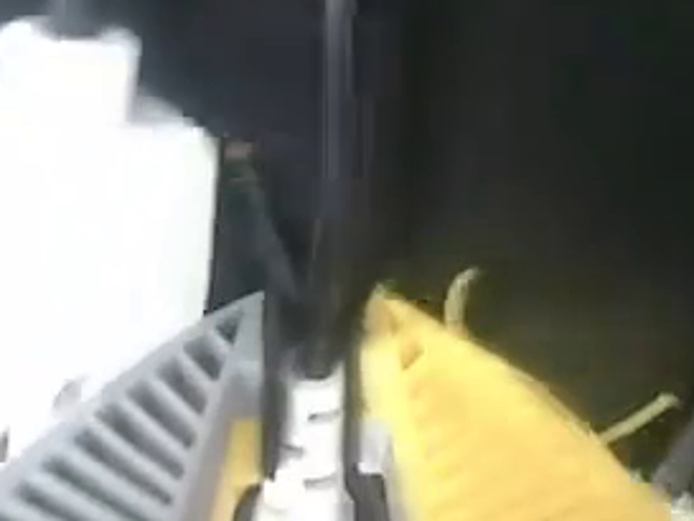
**Let me know the depth of point (x=47, y=138). In inches, please. Return JSON.**
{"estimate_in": 4.1}

**What's the z-distance of point (x=212, y=385) from the camera? In inches, please. Return JSON.**
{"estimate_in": 4.4}

**Distance of point (x=598, y=90) from the lens? In inches, please. Return JSON.**
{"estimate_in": 4.5}

**Any idea how far point (x=47, y=138) is from point (x=522, y=298)? In inches, please. Return JSON.**
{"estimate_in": 2.1}

**How far from the camera would you say point (x=44, y=311) is? In inches, please. Return JSON.**
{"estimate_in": 4.3}

